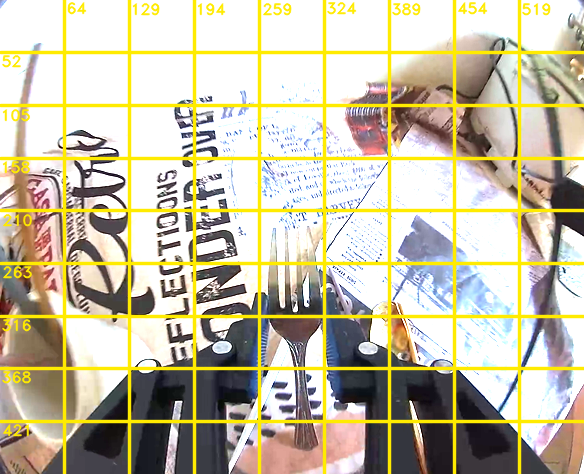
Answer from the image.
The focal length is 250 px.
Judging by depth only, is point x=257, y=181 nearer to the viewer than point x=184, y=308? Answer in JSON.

{"answer": false}

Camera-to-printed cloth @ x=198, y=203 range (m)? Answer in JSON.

{"answer_m": 0.219}

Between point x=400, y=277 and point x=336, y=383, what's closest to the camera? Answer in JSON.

{"answer": "point x=336, y=383"}

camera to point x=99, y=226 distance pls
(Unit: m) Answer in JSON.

{"answer_m": 0.199}

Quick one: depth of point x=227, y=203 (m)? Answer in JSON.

{"answer_m": 0.221}

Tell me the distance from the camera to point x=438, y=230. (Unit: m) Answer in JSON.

{"answer_m": 0.225}

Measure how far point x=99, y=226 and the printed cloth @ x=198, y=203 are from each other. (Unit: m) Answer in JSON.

{"answer_m": 0.113}

